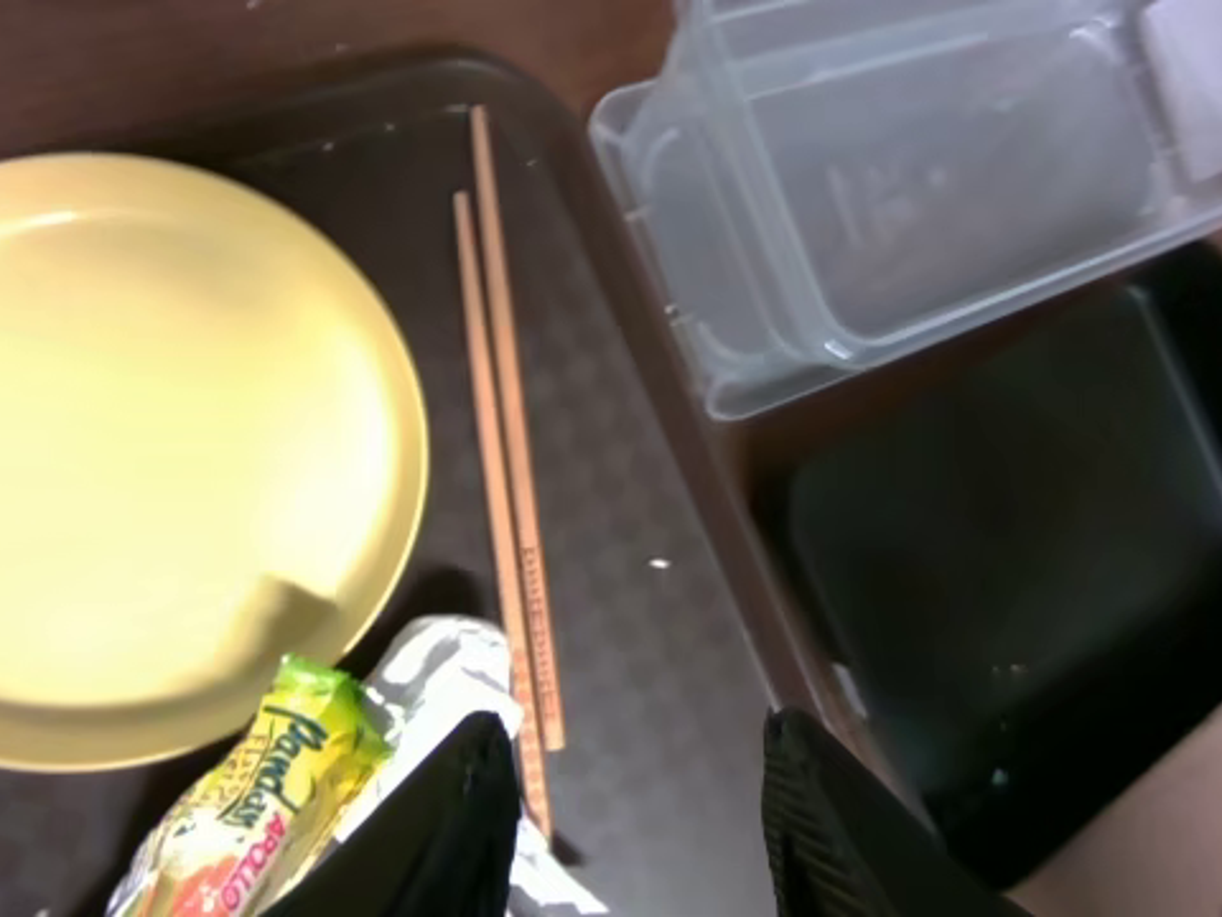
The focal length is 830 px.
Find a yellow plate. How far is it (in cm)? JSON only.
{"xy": [120, 436], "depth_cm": 25.8}
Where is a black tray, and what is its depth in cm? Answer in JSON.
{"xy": [1065, 548], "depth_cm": 38.0}
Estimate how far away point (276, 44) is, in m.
0.29
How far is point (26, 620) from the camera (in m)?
0.24
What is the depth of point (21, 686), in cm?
24.1
